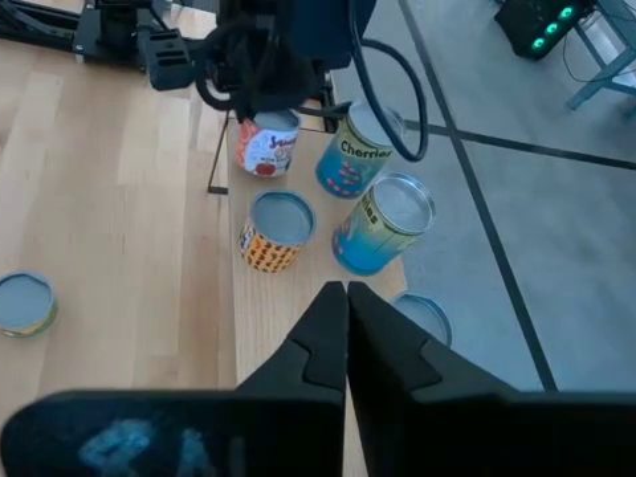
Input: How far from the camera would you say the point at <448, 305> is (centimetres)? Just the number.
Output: 178.7
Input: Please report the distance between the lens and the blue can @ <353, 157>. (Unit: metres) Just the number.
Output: 0.465
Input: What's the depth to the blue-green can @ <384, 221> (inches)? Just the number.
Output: 15.6
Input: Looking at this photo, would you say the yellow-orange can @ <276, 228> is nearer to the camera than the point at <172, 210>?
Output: Yep.
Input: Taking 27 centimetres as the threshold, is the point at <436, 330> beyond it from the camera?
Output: Yep.
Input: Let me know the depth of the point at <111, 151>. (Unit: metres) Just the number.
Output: 0.604
